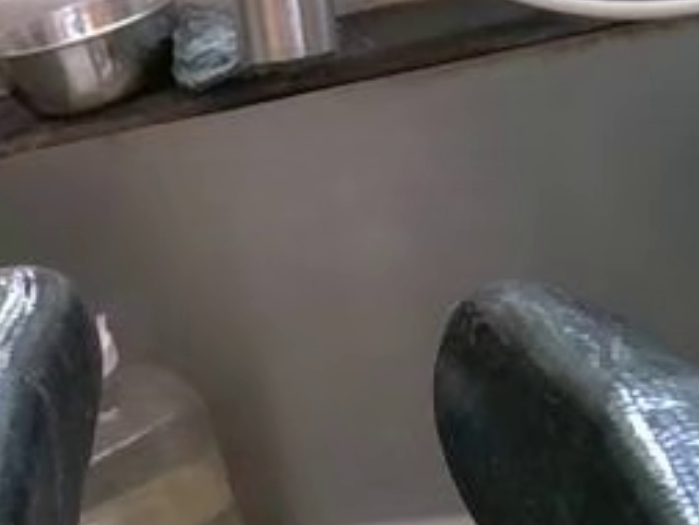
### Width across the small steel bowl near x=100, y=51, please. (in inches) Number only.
2.8

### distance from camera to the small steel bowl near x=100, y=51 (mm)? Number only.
428

